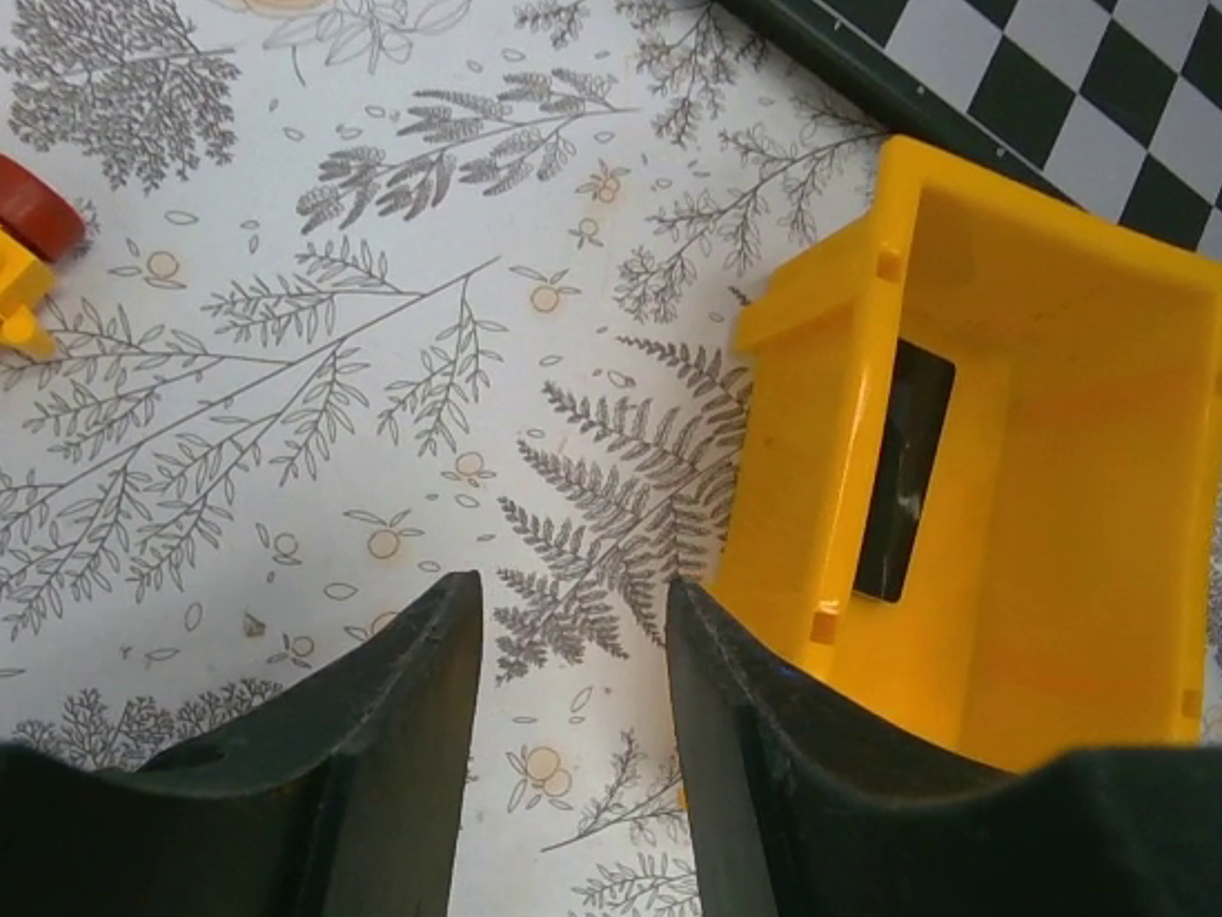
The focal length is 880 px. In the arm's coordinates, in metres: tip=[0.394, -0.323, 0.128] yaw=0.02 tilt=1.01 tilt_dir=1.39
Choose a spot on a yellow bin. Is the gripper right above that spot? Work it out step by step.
Yellow bin: at (1036, 633)
Spot straight below the gripper: (459, 589)
Error right in the picture ≈ 0.179 m
Error up in the picture ≈ -0.013 m
Picture right, in the arm's axes = (cos(yaw), sin(yaw)) = (cos(0.02), sin(0.02)) = (1.000, 0.020)
Picture up, in the arm's axes = (-sin(yaw), cos(yaw)) = (-0.020, 1.000)
Move = error right × picture right + error up × picture up = 0.179 × (1.000, 0.020) + (-0.013) × (-0.020, 1.000) = (0.179, -0.009) m
Target = tip + move = (0.394, -0.323) + (0.179, -0.009) = (0.573, -0.332) m
Length of the move = √(0.179² + (-0.009)²) = 0.179 m
Lined up (within 0.02 m)? 0.179 ≥ 0.02, so no
